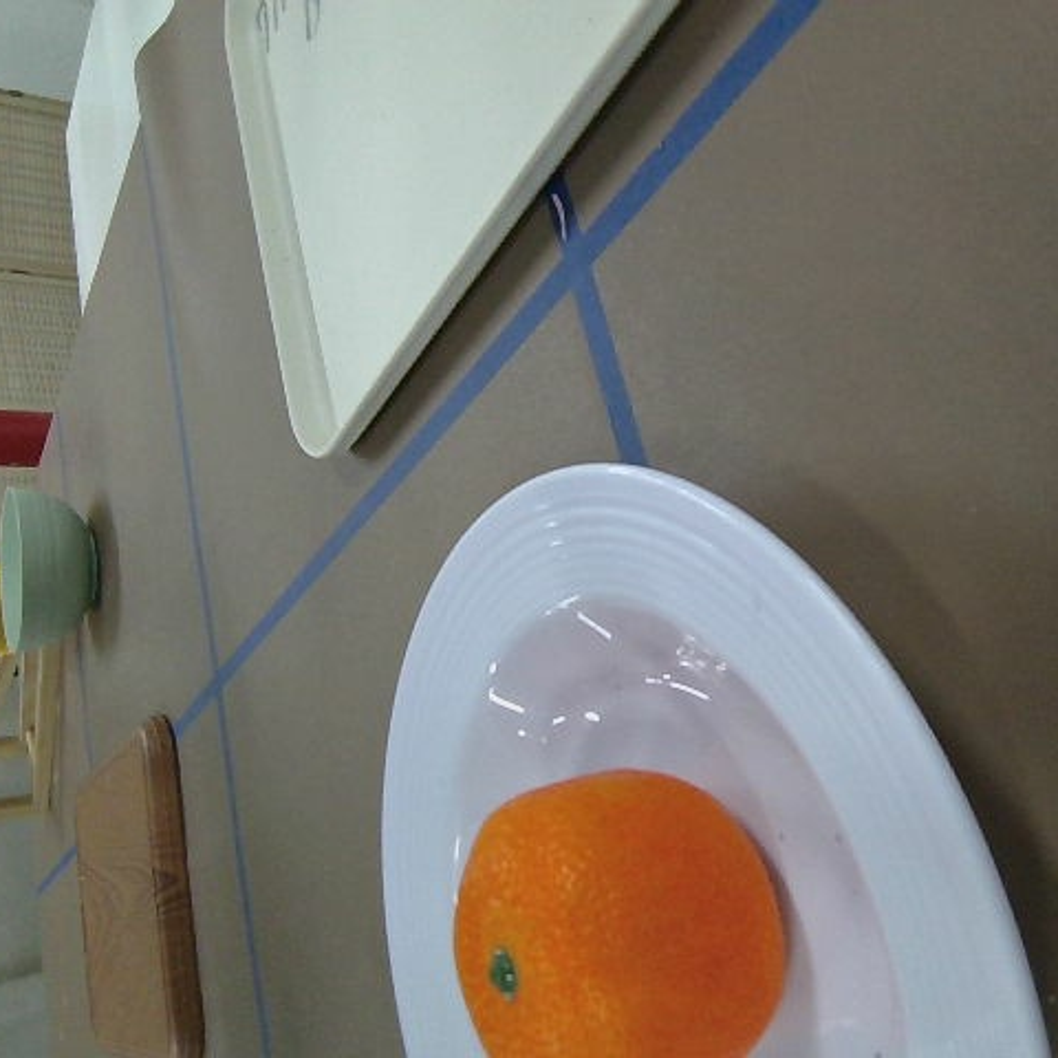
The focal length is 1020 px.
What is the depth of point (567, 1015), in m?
0.19
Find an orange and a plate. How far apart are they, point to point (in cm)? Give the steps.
Orange: pixel (620, 931), depth ≈ 19.1 cm
Plate: pixel (616, 618), depth ≈ 23.4 cm
Gap across the image ≈ 5.5 cm
Depth gap = 23.4 - 19.1 = 4.3 cm
Distance = sqrt(gap across the image^2 + depth gap^2) = sqrt(5.5^2 + 4.3^2) = 7.0 cm
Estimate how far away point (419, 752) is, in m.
0.30
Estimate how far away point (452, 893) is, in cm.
29.1
